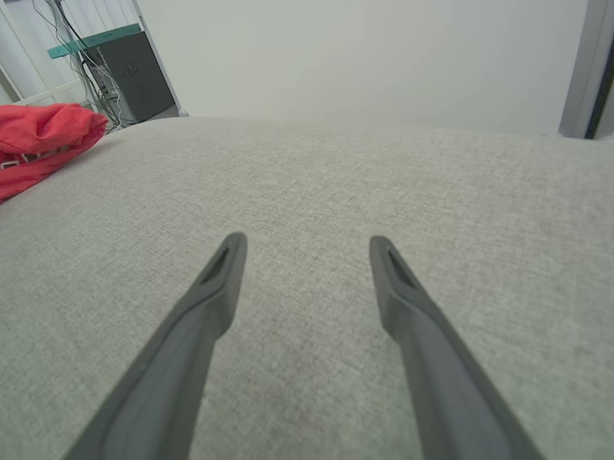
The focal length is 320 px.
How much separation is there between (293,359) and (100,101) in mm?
2330

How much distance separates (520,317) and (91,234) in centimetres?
23.8

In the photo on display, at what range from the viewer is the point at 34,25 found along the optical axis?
84.04 inches

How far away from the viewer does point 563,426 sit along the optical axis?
0.077 metres

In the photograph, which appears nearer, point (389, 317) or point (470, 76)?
point (389, 317)

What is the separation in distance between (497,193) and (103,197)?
0.277 metres

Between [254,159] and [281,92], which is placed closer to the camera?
[254,159]

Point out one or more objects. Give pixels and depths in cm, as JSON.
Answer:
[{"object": "garment", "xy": [19, 140], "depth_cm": 30.6}]

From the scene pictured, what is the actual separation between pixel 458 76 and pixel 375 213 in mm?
428

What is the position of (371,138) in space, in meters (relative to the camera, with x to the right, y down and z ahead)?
(0.054, -0.077, 0.261)

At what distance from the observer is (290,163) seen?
0.237 meters

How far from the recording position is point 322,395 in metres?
0.096

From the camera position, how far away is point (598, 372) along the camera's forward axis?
0.085 metres

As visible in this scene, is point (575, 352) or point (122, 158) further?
point (122, 158)

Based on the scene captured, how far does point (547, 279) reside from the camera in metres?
0.112

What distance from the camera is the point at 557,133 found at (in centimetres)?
43.7

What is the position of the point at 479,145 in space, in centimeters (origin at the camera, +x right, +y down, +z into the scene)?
(12.0, -5.9, 21.5)

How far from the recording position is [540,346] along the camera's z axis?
9.4 centimetres
